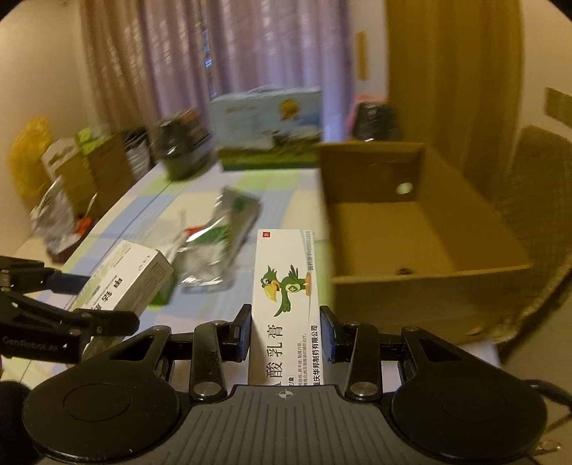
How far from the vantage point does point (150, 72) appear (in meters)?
1.289

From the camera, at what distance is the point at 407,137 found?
2.368ft

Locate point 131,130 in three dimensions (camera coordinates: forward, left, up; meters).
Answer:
(1.465, 1.033, 0.789)

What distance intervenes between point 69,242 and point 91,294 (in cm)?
110.1

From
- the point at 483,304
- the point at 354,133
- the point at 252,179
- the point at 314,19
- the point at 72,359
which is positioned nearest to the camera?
the point at 72,359

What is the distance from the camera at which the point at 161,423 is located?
42mm

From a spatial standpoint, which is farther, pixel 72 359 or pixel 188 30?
pixel 188 30

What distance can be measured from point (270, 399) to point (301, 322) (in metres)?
0.074

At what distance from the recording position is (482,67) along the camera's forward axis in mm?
512

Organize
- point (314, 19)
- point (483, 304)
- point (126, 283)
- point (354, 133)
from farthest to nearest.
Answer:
point (314, 19), point (354, 133), point (483, 304), point (126, 283)

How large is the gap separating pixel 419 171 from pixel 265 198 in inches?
12.88

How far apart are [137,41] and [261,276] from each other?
1912 millimetres

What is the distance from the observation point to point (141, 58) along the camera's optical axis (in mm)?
1213

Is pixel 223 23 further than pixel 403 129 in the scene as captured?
Yes

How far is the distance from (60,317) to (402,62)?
2.844 ft

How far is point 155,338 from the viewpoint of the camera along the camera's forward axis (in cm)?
7.9

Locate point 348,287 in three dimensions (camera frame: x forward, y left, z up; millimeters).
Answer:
(201, -48, -31)

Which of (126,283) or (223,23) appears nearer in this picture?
(126,283)

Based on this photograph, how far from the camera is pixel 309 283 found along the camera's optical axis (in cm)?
14.1

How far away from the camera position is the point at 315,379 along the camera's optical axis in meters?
0.111

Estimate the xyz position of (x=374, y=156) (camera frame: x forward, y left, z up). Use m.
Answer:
(0.453, -0.164, 0.166)

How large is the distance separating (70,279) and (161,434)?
0.727 feet

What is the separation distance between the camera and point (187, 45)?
119.2 centimetres
